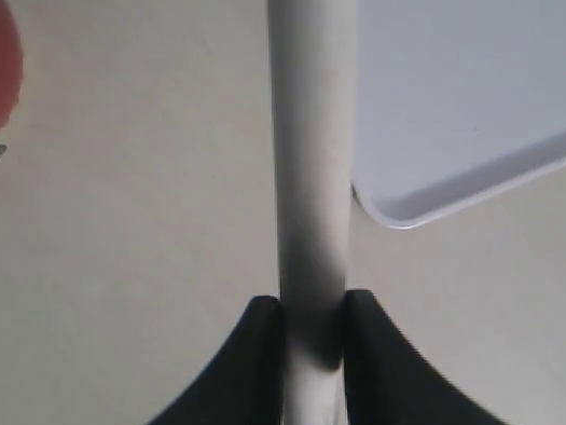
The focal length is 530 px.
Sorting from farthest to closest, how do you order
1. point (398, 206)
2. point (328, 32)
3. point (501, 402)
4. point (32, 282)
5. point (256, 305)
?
point (501, 402) → point (398, 206) → point (32, 282) → point (256, 305) → point (328, 32)

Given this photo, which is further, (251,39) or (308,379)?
(251,39)

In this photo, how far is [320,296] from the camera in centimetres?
10.9

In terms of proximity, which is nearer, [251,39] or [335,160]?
[335,160]

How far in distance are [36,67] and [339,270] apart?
0.888ft

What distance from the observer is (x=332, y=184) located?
0.099 m

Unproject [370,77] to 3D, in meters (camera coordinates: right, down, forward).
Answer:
(0.057, -0.088, 0.341)

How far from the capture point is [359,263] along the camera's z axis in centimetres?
35.4

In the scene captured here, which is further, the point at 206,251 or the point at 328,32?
the point at 206,251

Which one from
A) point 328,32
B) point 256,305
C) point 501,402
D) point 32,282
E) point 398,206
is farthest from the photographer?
point 501,402

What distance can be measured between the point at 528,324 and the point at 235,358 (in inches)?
13.52

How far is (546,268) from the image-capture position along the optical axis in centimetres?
37.4

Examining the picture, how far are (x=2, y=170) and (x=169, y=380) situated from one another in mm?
161

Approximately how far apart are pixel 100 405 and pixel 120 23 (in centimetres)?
23.1

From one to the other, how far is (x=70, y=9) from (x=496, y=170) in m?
0.289

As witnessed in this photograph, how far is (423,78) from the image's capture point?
1.135ft

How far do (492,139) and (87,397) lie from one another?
1.012 ft

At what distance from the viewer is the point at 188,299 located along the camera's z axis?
0.340 m

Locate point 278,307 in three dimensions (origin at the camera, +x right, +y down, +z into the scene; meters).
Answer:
(-0.001, 0.020, 0.111)

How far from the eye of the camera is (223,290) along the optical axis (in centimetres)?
34.2

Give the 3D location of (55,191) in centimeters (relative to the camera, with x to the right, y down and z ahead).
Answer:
(-13.4, -1.3, 32.1)

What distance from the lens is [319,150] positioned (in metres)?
0.094

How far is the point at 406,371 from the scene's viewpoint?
0.084m
